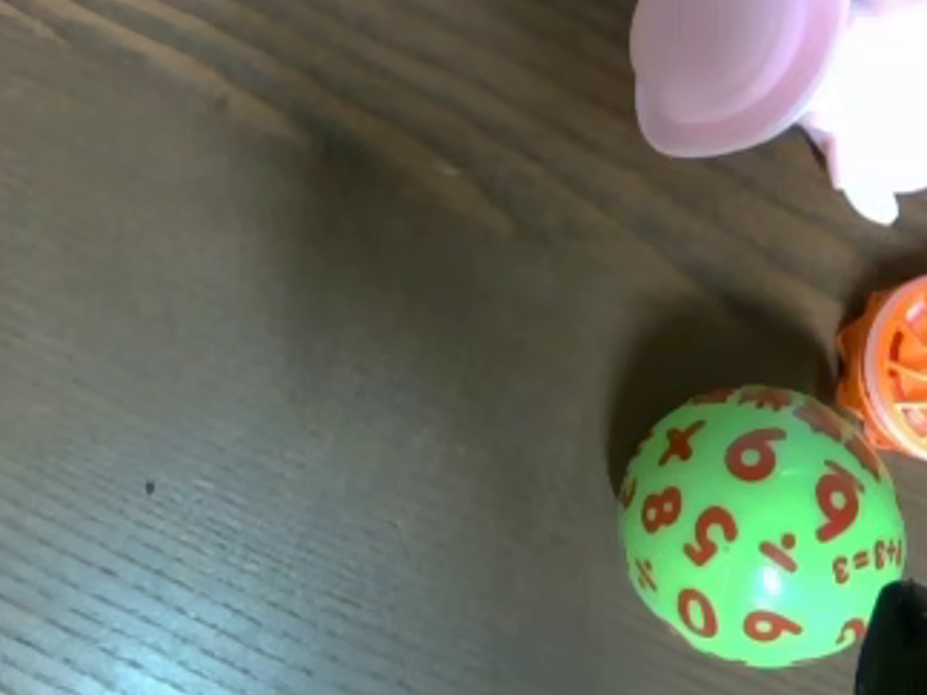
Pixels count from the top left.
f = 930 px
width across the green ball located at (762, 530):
6.1 cm
